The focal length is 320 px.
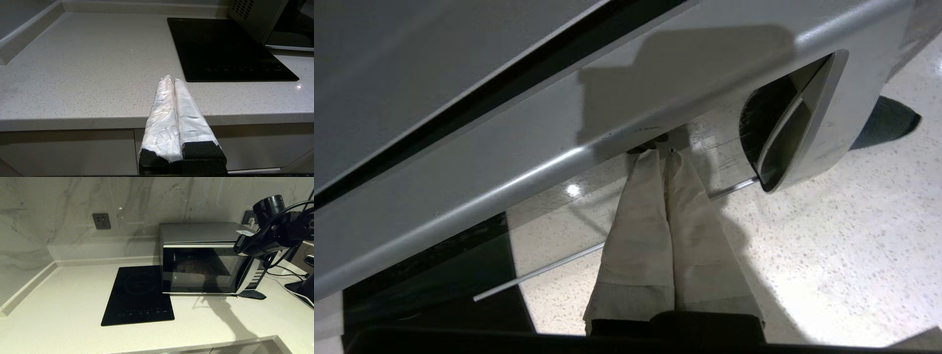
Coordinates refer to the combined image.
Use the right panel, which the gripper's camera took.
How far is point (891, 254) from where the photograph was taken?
0.951 ft

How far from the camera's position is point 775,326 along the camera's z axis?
310mm

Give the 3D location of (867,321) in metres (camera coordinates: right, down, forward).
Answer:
(0.220, 0.133, 0.285)

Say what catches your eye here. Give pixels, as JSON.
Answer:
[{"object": "curved handle", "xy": [820, 112]}]

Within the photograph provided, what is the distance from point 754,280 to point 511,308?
29.1 cm

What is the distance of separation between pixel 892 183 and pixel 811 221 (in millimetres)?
82

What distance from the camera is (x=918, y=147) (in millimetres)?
299

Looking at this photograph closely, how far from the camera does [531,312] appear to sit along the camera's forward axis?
38.4cm

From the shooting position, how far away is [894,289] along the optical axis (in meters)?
0.28

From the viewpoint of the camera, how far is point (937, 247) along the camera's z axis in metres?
0.28

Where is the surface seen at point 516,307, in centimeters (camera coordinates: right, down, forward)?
(-14.1, 16.1, 38.9)

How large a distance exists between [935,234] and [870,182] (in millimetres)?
67

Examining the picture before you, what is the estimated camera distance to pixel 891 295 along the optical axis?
0.28 metres

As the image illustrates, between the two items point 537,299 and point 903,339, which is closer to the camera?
point 903,339

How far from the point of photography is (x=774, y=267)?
12.46 inches

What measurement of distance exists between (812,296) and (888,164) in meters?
0.15
